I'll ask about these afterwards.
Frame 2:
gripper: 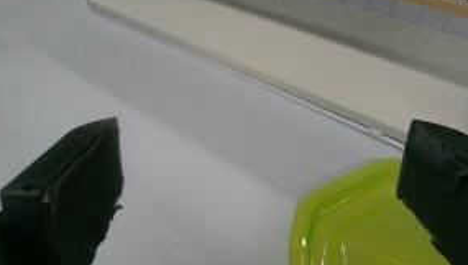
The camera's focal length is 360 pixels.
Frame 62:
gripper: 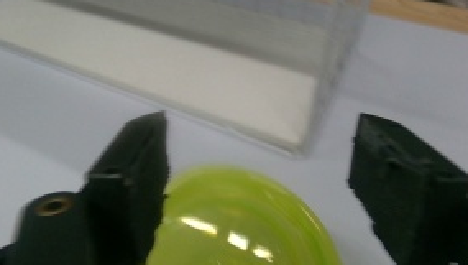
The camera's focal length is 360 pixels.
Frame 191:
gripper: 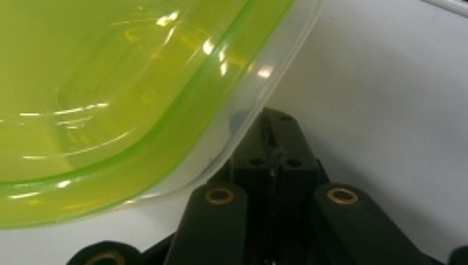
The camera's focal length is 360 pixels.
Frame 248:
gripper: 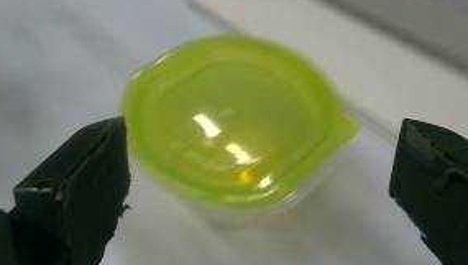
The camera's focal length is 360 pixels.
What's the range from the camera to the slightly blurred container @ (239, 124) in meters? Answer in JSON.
{"estimate_m": 0.17}
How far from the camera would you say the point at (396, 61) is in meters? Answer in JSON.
{"estimate_m": 0.26}
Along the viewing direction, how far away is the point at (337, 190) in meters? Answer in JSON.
{"estimate_m": 0.21}
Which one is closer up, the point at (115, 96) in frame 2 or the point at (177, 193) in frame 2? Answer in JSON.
{"estimate": "point at (177, 193) in frame 2"}
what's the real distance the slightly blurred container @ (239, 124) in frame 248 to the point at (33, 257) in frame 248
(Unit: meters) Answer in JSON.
{"estimate_m": 0.12}
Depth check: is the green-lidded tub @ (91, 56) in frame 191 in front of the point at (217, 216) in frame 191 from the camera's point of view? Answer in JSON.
{"estimate": false}
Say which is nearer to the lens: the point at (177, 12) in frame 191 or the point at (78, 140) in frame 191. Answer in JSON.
{"estimate": "point at (78, 140) in frame 191"}
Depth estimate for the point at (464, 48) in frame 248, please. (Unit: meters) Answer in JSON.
{"estimate_m": 0.27}
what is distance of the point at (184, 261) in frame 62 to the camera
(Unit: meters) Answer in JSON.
{"estimate_m": 0.21}
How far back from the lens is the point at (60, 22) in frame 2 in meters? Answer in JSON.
{"estimate_m": 0.39}
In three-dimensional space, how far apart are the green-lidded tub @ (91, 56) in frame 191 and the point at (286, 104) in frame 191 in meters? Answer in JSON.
{"estimate_m": 0.07}
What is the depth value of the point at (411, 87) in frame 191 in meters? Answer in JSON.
{"estimate_m": 0.12}
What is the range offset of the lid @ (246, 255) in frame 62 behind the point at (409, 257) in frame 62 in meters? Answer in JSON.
{"estimate_m": 0.13}
